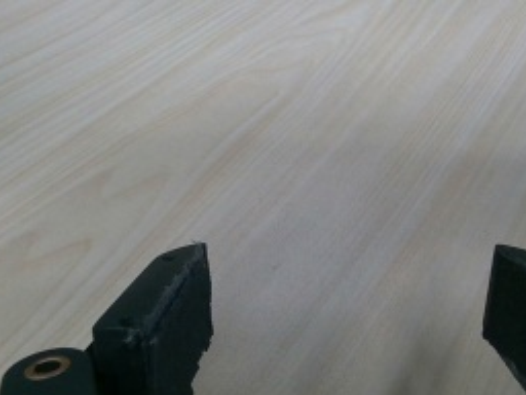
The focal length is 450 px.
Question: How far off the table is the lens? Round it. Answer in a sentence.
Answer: The camera is at 0.14 metres.

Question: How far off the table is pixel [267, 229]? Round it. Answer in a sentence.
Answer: It's 0.00 metres up.

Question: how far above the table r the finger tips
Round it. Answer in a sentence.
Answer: The drop is 0.04 metres.

